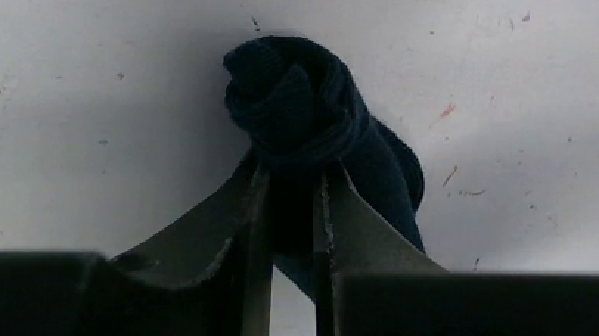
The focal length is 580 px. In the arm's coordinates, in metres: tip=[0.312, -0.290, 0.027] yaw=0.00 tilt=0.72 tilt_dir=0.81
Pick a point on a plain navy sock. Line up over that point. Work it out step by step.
Plain navy sock: at (298, 100)
Where the gripper would land: (269, 133)
Offset right in the image ≈ -0.005 m (measured parallel to the ground, though from here the point appears right of the landing spot)
Offset up in the image ≈ 0.020 m
Image right, in the arm's axes = (cos(yaw), sin(yaw)) = (cos(0.00), sin(0.00)) = (1.000, 0.000)
Image up, in the arm's axes = (-sin(yaw), cos(yaw)) = (0.000, 1.000)
Move = offset right · image right + offset up · image up = -0.005 · (1.000, 0.000) + 0.020 · (0.000, 1.000) = (-0.005, 0.020) m
Target = tip + move = (0.312, -0.290) + (-0.005, 0.020) = (0.307, -0.270) m
Distance to move = √((-0.005)² + 0.020²) = 0.021 m
Lined up before moving (within 0.02 m)? 0.021 ≥ 0.02, so no
